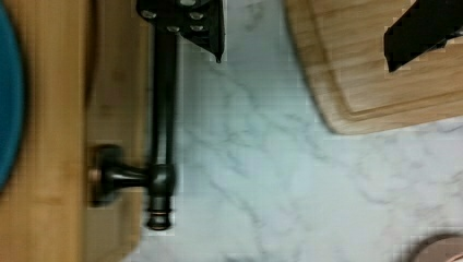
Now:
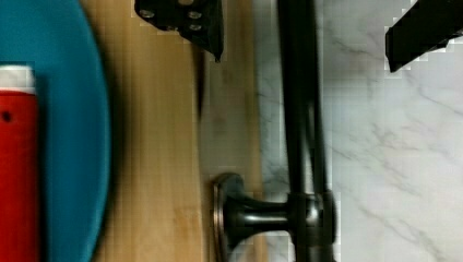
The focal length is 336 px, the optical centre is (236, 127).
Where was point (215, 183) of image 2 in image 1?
[98, 150]
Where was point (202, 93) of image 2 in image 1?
[94, 88]
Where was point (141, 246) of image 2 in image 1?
[36, 184]
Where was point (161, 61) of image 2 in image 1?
[67, 64]
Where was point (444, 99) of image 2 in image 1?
[271, 115]
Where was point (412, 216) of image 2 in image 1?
[241, 191]
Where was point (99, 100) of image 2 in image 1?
[19, 84]
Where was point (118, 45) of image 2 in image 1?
[38, 47]
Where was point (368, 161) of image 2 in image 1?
[219, 150]
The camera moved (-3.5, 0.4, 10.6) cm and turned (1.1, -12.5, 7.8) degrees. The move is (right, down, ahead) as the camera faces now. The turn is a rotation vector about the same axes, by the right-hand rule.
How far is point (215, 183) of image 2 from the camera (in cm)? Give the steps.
Same point in image 1: (98, 150)
Lens distortion: small
Without the rotation = (98, 150) rotated by (-1.1, 12.5, -7.8) degrees = (182, 168)
Disparity in x = 182 - 215 = -33 px
Pixels from centre = 182 - 236 = -54 px
Depth = (focal length * move right - pixels from centre * move ahead) / disparity = (336 * (-3.5) - (-54) * 10.6) / (-33) = (-1176 - (-572.4)) / (-33) = -603.6 / (-33) = 18.3 cm
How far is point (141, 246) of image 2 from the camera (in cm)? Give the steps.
Same point in image 1: (36, 184)
Lens distortion: small
Without the rotation = (36, 184) rotated by (-1.1, 12.5, -7.8) degrees = (133, 205)
Disparity in y = 205 - 246 = -41 px
Pixels from centre = 205 - 127 = 78 px
Depth = (focal length * move down - pixels from centre * move ahead) / disparity = (336 * 0.4 - 78 * 10.6) / (-41) = (134.4 - 826.8) / (-41) = -692.4 / (-41) = 16.9 cm
